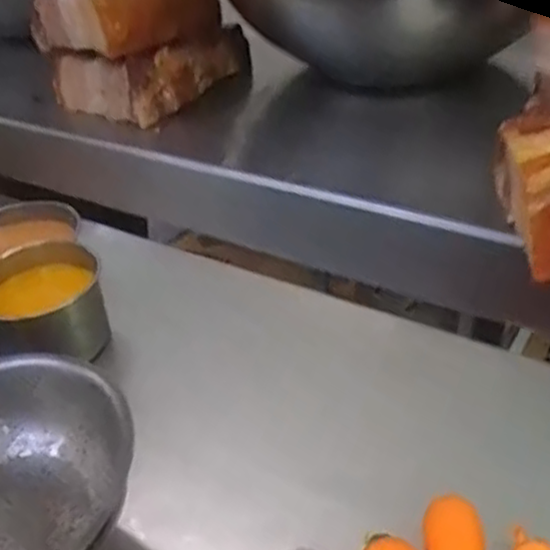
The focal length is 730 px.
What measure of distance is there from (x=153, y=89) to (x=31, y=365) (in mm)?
477

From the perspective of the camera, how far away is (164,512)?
708 millimetres

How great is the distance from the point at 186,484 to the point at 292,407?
0.467 ft

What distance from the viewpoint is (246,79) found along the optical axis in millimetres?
335

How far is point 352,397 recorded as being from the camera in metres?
0.809

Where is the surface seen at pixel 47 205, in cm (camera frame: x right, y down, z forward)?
(-33.5, -10.2, 106.7)

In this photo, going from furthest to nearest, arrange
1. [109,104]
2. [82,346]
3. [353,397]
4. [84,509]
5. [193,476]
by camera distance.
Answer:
[82,346]
[353,397]
[193,476]
[84,509]
[109,104]

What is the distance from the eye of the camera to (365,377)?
0.824 m

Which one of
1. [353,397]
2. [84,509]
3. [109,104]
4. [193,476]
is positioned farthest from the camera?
[353,397]

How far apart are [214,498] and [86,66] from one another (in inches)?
20.65

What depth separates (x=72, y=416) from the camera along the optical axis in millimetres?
683

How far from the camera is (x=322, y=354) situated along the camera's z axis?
83.1cm

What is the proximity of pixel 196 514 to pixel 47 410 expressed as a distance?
0.175 meters

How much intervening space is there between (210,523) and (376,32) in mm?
549

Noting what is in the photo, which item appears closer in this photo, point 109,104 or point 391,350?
point 109,104

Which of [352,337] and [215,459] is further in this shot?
[352,337]

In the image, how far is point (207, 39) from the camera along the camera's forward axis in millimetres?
308

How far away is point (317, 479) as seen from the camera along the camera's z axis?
29.27 inches

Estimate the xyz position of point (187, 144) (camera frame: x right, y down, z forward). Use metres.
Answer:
(-0.037, -0.056, 0.311)

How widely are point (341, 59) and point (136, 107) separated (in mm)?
83

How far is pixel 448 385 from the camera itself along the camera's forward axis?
2.753 ft

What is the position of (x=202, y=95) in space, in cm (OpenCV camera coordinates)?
(-3.1, -7.6, 31.1)

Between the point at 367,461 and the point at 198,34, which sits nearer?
the point at 198,34
